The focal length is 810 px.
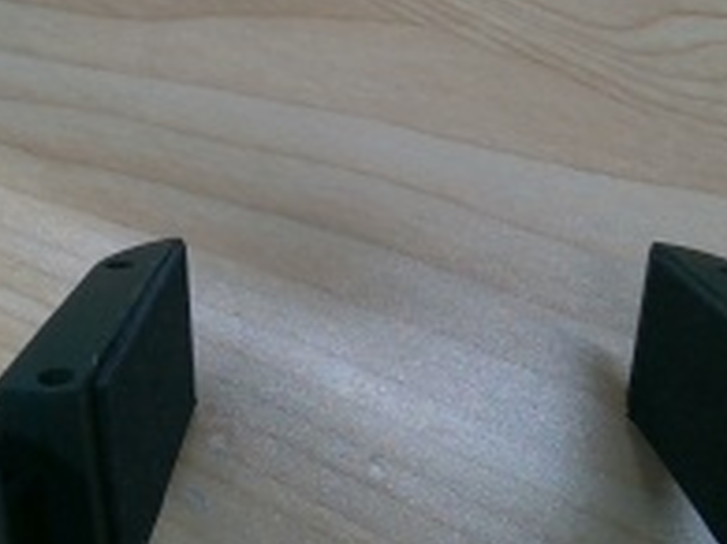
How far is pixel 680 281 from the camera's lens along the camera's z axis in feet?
0.273

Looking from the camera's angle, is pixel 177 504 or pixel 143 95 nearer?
pixel 177 504

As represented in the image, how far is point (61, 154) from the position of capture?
124 millimetres

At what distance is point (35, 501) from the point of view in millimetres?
65

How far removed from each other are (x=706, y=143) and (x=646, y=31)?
0.025m

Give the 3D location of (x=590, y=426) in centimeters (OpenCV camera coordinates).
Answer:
(2.9, 2.0, 10.4)

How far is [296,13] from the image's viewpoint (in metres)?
0.140

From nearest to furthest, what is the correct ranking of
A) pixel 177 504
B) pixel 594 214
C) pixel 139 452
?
1. pixel 139 452
2. pixel 177 504
3. pixel 594 214

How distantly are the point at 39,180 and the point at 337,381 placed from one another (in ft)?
0.183

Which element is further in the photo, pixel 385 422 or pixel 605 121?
pixel 605 121

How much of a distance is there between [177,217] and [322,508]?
0.156 ft

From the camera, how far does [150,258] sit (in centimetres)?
8.6

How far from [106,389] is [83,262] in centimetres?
5.4

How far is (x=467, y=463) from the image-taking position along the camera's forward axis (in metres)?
0.101

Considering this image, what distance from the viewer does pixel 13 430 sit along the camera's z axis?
6.4 centimetres

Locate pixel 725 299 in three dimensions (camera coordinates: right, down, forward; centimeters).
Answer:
(3.5, 0.3, 7.8)

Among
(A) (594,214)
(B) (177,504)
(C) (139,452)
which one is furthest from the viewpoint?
(A) (594,214)

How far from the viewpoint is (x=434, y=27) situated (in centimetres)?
13.9

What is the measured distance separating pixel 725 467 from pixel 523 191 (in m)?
0.056

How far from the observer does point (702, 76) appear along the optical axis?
0.441 ft

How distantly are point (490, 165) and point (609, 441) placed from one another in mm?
45

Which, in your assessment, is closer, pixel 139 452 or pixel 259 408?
pixel 139 452

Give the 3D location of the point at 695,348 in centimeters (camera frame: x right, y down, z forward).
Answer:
(3.3, 0.8, 8.0)
